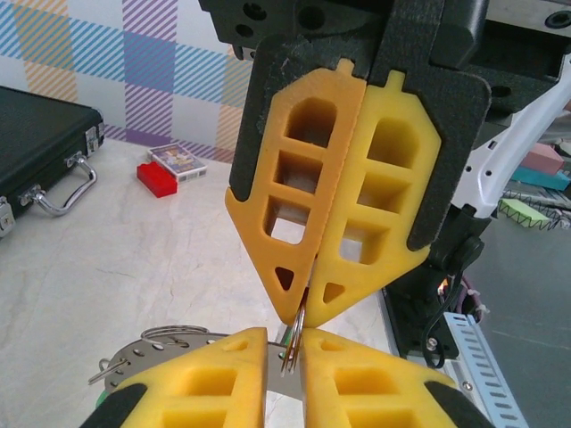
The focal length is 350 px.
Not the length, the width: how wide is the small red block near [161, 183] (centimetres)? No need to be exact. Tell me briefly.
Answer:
I'd estimate 4 cm.
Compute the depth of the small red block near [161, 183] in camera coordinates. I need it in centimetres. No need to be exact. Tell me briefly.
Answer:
It's about 51 cm away.
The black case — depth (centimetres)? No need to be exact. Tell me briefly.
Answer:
About 46 cm.
